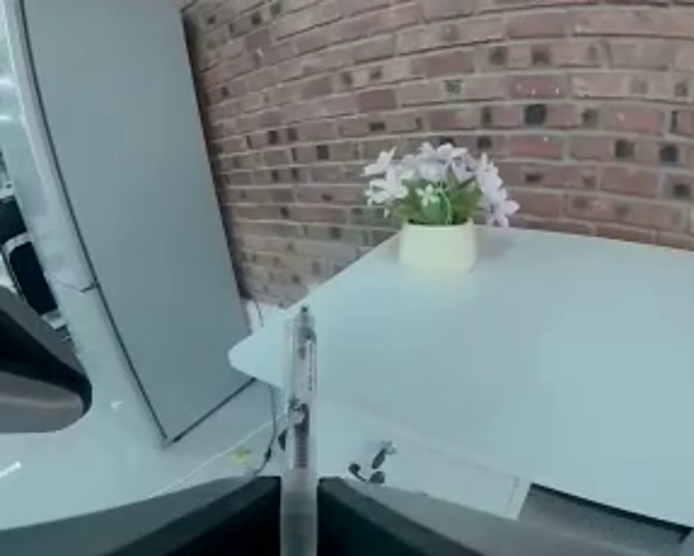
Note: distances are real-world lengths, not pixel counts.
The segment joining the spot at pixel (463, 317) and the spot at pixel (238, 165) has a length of 41.0in.
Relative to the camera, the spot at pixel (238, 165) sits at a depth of 49.0in.
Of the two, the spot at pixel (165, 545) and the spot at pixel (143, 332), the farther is the spot at pixel (143, 332).
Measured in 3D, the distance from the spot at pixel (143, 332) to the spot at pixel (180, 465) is 20.2in.
